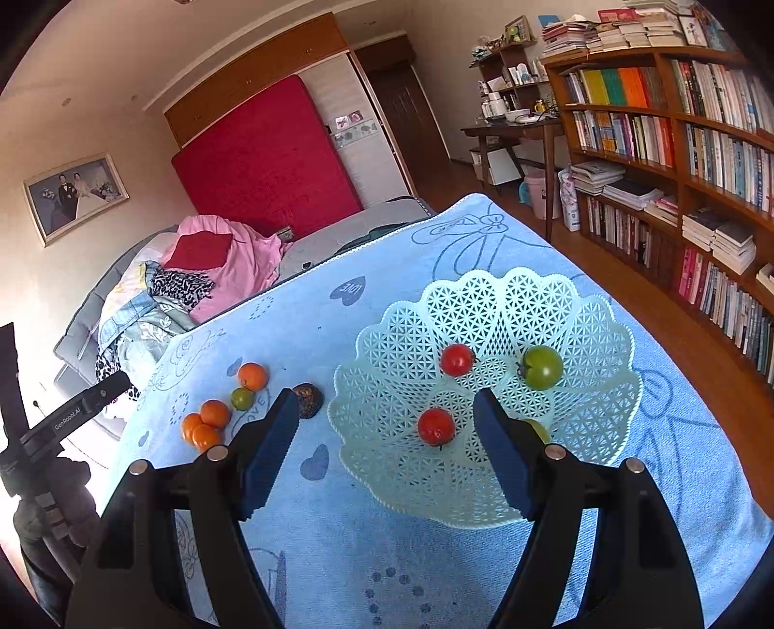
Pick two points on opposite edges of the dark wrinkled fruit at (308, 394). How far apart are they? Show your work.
Actual size ≈ 3.5 cm
Opposite edges: (305, 382), (315, 415)
Size in pixels = √((315 - 305)² + (415 - 382)²) = 34 px
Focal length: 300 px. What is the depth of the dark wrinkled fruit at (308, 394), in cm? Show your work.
Distance from the camera = focal length × actual size / size in pixels = 300 × 3.5 / 34 = 30.9 cm
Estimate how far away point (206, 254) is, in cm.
164.4
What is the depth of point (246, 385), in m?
0.340
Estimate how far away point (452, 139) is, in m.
4.119
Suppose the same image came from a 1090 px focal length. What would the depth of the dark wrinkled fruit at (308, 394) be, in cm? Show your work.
Distance from the camera = focal length × actual size / size in pixels = 1090 × 3.5 / 34 = 112.2 cm
